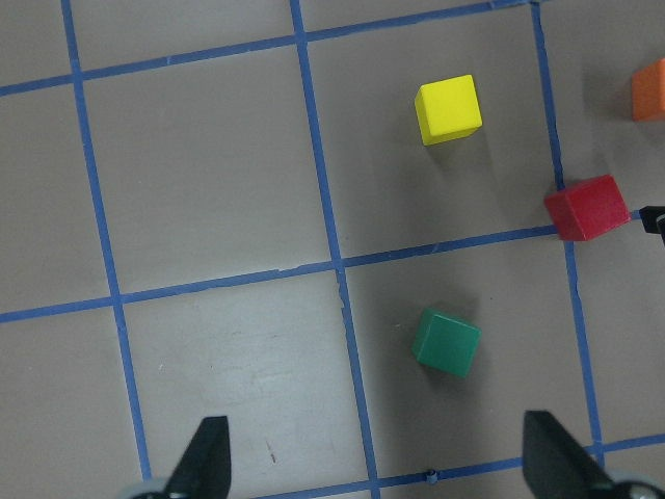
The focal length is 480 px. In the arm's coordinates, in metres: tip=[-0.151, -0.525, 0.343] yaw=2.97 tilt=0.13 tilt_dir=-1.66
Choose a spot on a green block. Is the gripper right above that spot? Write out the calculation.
Green block: at (447, 340)
Spot straight below the gripper: (354, 310)
Gap right in the picture ≈ 0.086 m
Gap up in the picture ≈ -0.024 m
Picture right, in the arm's axes = (cos(yaw), sin(yaw)) = (cos(2.97), sin(2.97)) = (-0.985, 0.171)
Picture up, in the arm's axes = (-sin(yaw), cos(yaw)) = (-0.171, -0.985)
Move = gap right * picture right + gap up * picture up = 0.086 * (-0.985, 0.171) + (-0.024) * (-0.171, -0.985) = (-0.081, 0.038) m
Goal = tip + move = (-0.151, -0.525) + (-0.081, 0.038) = (-0.232, -0.487) m
Length of the move = sqrt((-0.081)^2 + 0.038^2) = 0.089 m
Lined up (within 0.02 m)? 0.089 >= 0.02, so no
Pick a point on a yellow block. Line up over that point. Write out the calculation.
Yellow block: at (447, 104)
Spot straight below the gripper: (354, 310)
Gap right in the picture ≈ 0.089 m
Gap up in the picture ≈ 0.198 m
Picture right, in the arm's axes = (cos(yaw), sin(yaw)) = (cos(2.97), sin(2.97)) = (-0.985, 0.171)
Picture up, in the arm's axes = (-sin(yaw), cos(yaw)) = (-0.171, -0.985)
Move = gap right * picture right + gap up * picture up = 0.089 * (-0.985, 0.171) + 0.198 * (-0.171, -0.985) = (-0.122, -0.180) m
Goal = tip + move = (-0.151, -0.525) + (-0.122, -0.180) = (-0.273, -0.705) m
Length of the move = sqrt((-0.122)^2 + (-0.180)^2) = 0.217 m
Already lined up (within 0.02 m)? 0.217 >= 0.02, so no
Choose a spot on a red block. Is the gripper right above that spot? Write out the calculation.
Red block: at (589, 208)
Spot straight below the gripper: (354, 310)
Gap right in the picture ≈ 0.221 m
Gap up in the picture ≈ 0.098 m
Picture right, in the arm's axes = (cos(yaw), sin(yaw)) = (cos(2.97), sin(2.97)) = (-0.985, 0.171)
Picture up, in the arm's axes = (-sin(yaw), cos(yaw)) = (-0.171, -0.985)
Move = gap right * picture right + gap up * picture up = 0.221 * (-0.985, 0.171) + 0.098 * (-0.171, -0.985) = (-0.234, -0.059) m
Goal = tip + move = (-0.151, -0.525) + (-0.234, -0.059) = (-0.385, -0.584) m
Length of the move = sqrt((-0.234)^2 + (-0.059)^2) = 0.241 m
Lined up (within 0.02 m)? 0.241 >= 0.02, so no
